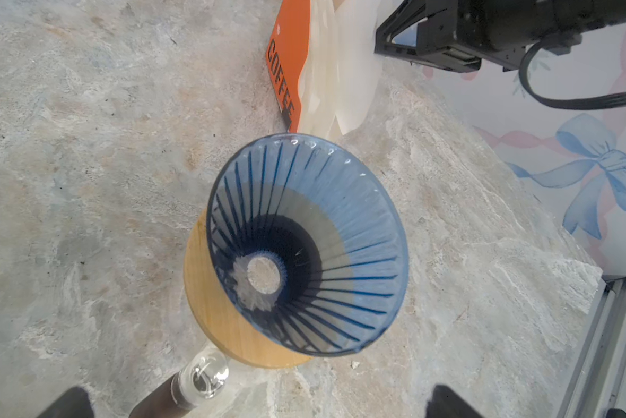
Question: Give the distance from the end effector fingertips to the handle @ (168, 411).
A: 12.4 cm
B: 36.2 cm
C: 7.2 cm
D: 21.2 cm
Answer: A

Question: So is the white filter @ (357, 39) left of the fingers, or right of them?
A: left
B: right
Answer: B

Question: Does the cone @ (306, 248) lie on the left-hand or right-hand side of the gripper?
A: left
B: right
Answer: B

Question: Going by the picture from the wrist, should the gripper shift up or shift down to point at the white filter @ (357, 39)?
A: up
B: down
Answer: A

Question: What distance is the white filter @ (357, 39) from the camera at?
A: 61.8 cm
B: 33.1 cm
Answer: B

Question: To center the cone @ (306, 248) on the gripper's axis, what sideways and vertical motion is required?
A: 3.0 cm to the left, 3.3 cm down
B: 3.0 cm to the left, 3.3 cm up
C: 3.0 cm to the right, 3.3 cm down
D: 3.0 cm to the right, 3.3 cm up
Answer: C

